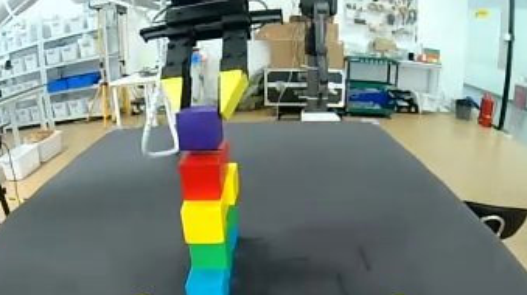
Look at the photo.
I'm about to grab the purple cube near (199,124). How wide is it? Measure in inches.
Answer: 1.3
